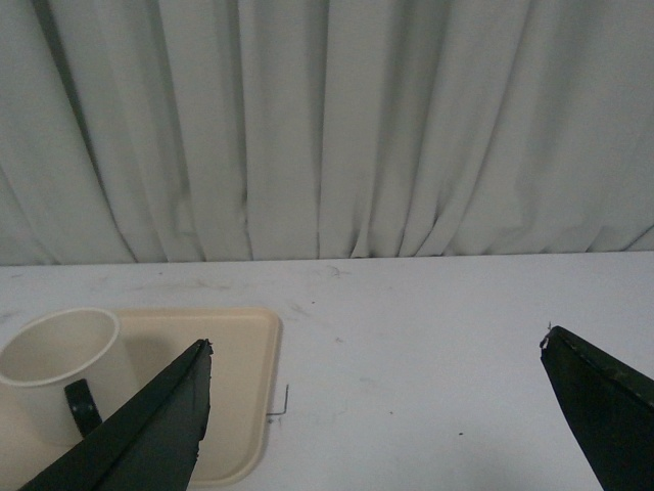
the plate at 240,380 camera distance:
43 cm.
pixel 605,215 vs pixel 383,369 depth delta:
14 cm.
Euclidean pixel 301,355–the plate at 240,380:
7 cm.
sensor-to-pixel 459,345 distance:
47 cm.
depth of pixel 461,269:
60 cm.
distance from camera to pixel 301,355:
46 cm.
